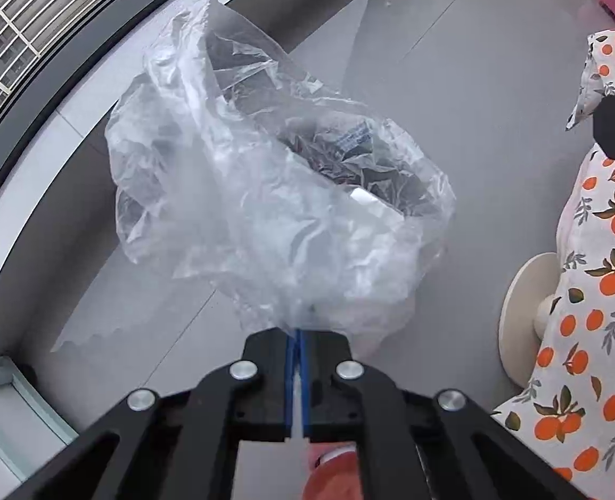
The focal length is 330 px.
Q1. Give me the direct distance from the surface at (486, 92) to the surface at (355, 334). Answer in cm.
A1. Roughly 84.7 centimetres.

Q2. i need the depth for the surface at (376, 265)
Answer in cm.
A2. Roughly 9.4 centimetres.

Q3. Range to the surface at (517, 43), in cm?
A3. Roughly 73.1 centimetres.

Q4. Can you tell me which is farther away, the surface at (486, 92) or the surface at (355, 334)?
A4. The surface at (486, 92).

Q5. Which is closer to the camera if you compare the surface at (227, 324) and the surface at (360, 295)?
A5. The surface at (360, 295).

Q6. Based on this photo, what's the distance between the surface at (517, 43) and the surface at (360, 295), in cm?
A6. Roughly 113.5 centimetres.

